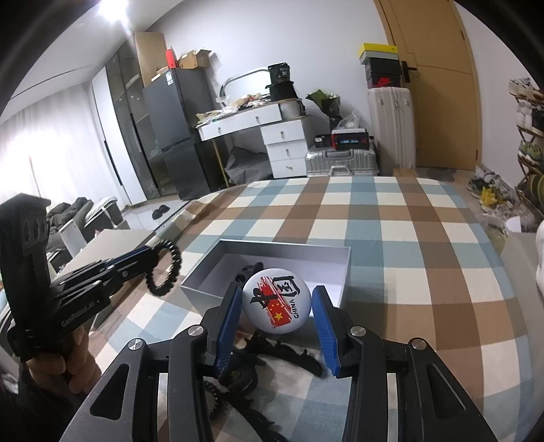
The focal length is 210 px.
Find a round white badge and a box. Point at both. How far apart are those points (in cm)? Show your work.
Round white badge: at (276, 300), depth ≈ 11.3 cm
Box: at (320, 264), depth ≈ 25.4 cm
Difference across the image ≈ 5.3 cm
Depth difference = 25.4 − 11.3 = 14.1 cm
Distance = √(difference across the image² + depth difference²) = √(5.3² + 14.1²) = 15.1 cm
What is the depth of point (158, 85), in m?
1.396
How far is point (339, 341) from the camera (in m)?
0.070
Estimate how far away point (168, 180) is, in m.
2.277
